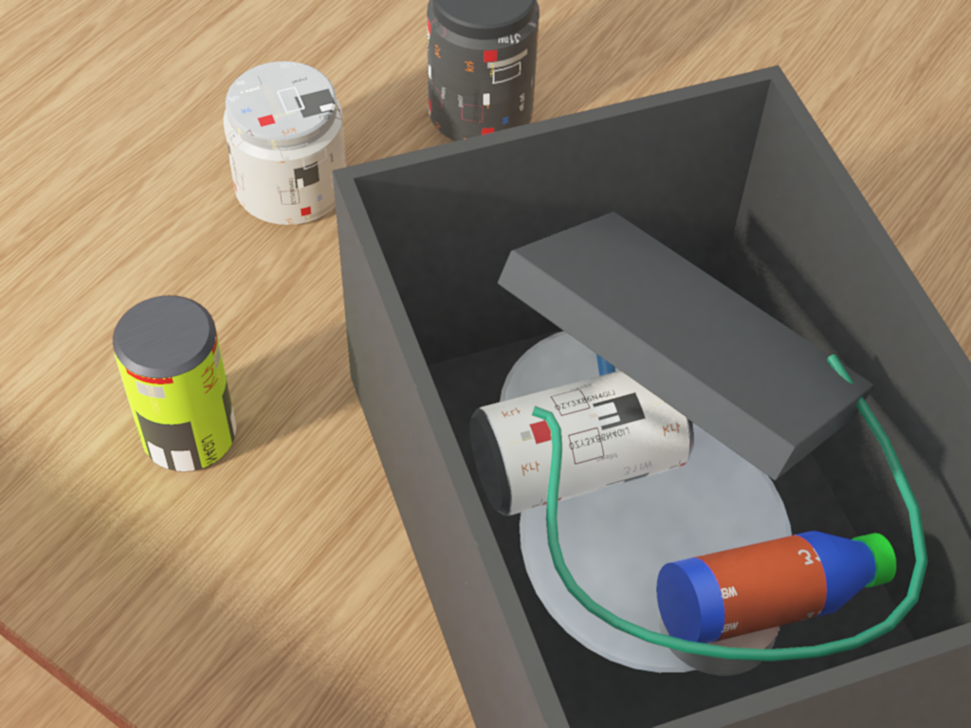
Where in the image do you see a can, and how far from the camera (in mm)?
(595, 441), 873 mm

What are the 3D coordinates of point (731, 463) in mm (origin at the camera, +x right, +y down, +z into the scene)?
(157, 63, 958)

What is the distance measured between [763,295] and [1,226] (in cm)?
58.5

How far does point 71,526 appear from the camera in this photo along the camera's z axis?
3.337ft

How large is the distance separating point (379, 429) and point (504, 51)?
0.320 m

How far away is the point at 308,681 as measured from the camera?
95.7 cm

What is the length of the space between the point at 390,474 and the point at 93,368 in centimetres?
24.2

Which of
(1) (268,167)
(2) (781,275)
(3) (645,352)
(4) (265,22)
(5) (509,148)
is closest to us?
(3) (645,352)

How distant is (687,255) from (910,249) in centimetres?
20.1

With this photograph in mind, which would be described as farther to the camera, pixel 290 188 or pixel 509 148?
pixel 290 188

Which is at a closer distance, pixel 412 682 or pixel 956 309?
pixel 412 682

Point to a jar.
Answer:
[284,141]

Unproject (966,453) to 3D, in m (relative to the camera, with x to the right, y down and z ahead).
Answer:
(0.273, 0.051, 0.852)

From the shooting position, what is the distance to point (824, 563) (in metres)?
0.854

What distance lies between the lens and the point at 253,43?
1.292 metres

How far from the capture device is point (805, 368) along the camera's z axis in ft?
2.928

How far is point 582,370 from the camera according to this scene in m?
1.071

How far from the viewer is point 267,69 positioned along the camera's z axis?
1.135 metres

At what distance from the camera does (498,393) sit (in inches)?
42.68
